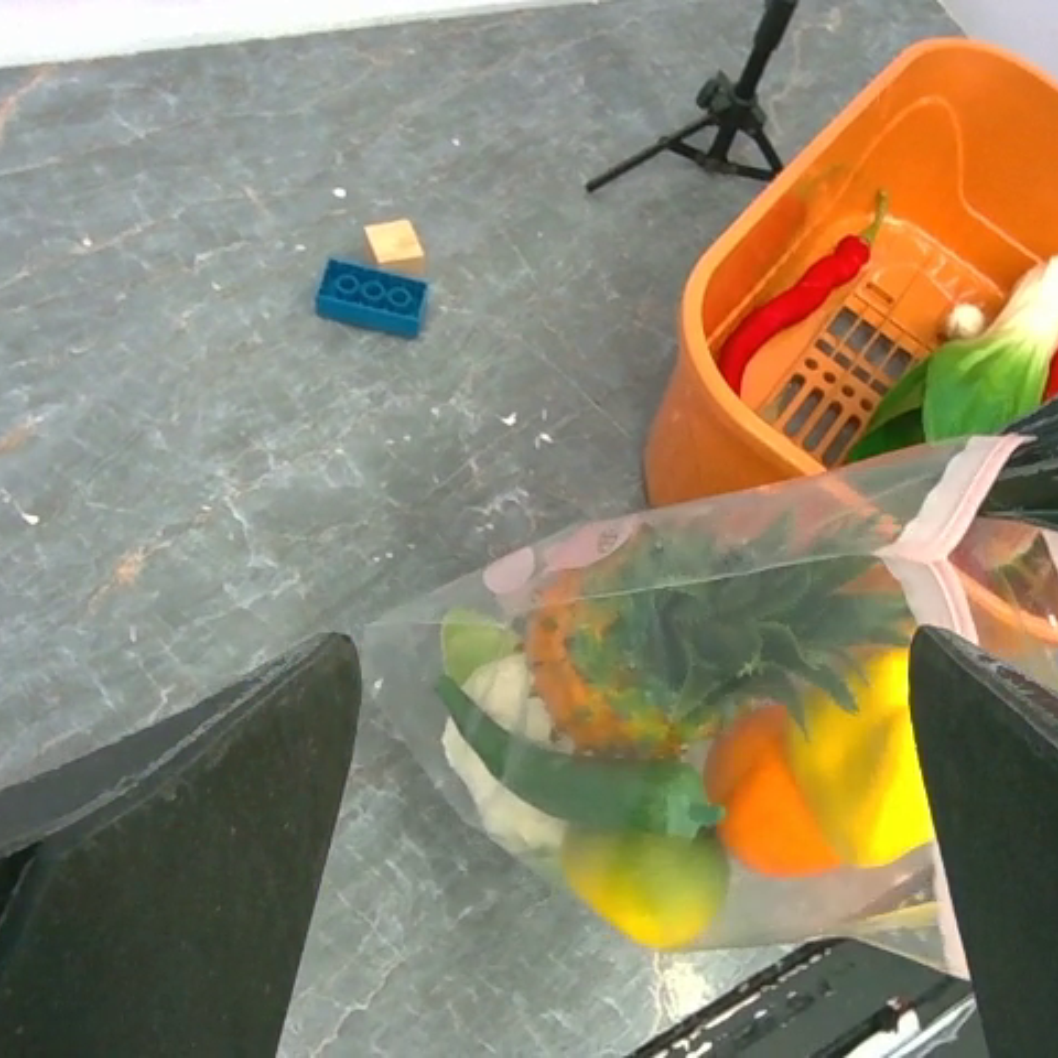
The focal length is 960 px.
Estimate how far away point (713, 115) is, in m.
0.680
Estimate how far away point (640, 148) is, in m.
0.729
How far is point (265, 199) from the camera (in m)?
0.620
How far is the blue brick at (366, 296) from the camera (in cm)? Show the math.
Real size ≈ 6.7 cm
Opposite edges: (318, 285), (423, 311)
Apparent size = √((423 − 318)² + (311 − 285)²) = 108 px
Depth = focal length × real size / apparent size = 960 × 6.7 / 108 = 59.6 cm
